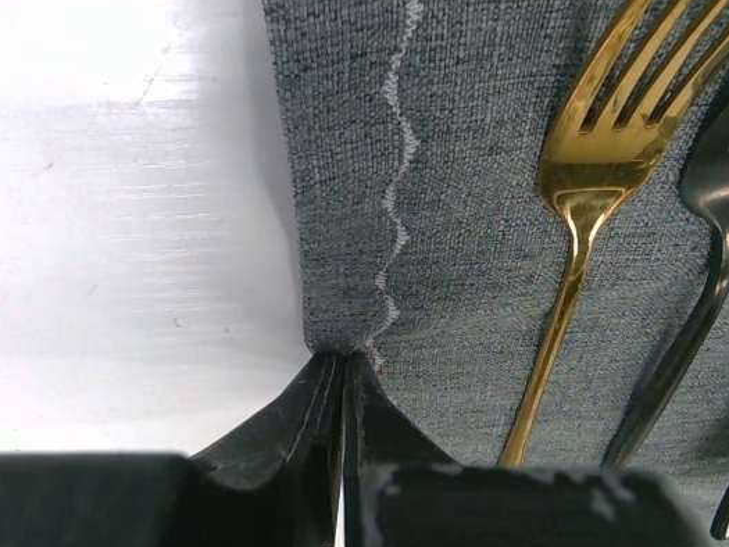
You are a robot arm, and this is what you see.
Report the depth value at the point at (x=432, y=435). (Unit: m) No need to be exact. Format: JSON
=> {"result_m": 0.18}
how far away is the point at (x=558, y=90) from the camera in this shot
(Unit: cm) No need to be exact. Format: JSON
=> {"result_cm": 10}
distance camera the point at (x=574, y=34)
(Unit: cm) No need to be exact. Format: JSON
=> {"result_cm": 9}
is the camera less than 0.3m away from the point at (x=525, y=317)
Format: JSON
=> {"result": true}
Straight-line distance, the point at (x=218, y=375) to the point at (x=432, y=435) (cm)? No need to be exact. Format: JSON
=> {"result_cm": 7}
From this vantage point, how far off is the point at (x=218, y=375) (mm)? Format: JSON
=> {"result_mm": 147}
